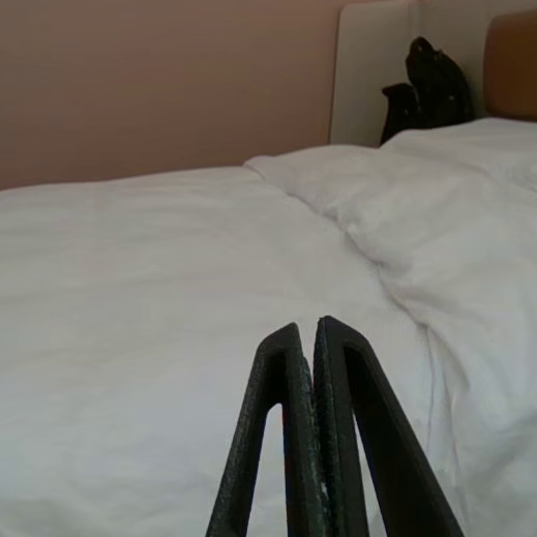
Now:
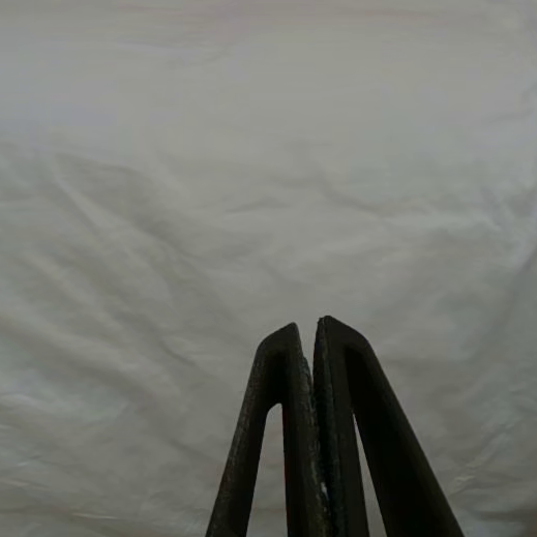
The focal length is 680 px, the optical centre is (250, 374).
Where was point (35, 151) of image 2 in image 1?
out of view
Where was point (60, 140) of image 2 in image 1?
out of view
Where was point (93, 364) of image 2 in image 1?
out of view
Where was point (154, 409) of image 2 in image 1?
out of view
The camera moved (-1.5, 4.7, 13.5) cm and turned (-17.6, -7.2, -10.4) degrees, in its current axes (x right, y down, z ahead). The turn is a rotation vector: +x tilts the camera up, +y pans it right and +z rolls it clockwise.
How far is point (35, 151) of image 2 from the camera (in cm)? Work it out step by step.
Same point in image 1: out of view, so can't triangulate
Depth by eye ≈ 51.2 cm
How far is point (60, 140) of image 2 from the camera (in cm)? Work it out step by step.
Same point in image 1: out of view, so can't triangulate
Depth by eye ≈ 51.2 cm
